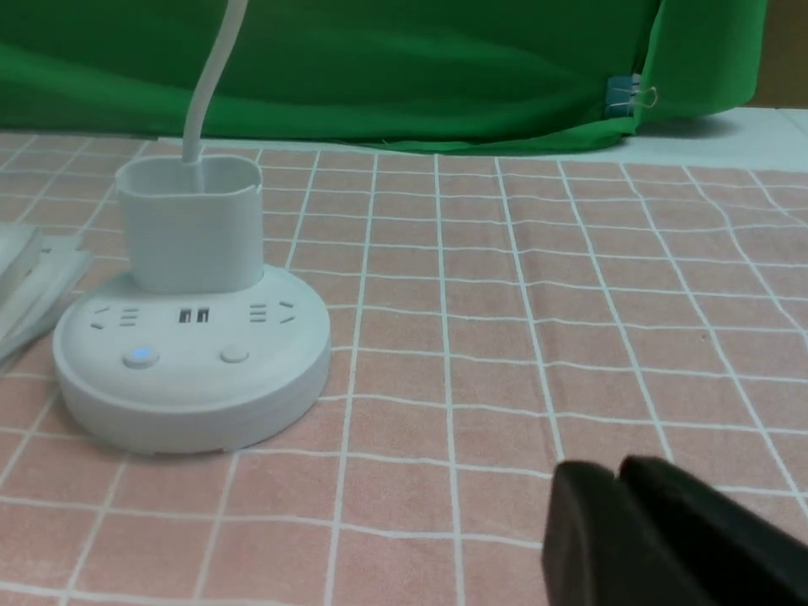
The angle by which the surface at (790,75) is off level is 86°.
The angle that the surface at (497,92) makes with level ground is 89°.
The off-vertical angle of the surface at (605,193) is 90°.
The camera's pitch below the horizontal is 34°.
